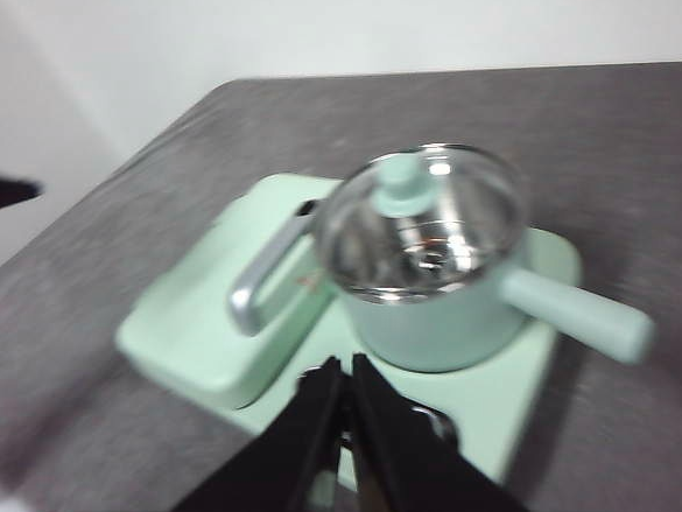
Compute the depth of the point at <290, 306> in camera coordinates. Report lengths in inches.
around 17.3 inches

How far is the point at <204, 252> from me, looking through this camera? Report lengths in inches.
around 20.8 inches

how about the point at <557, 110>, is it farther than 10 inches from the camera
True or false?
true

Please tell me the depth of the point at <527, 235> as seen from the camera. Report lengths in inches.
around 13.7 inches

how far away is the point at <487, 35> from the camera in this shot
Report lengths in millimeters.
around 751 millimeters

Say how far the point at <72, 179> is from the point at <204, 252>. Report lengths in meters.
around 1.195 meters

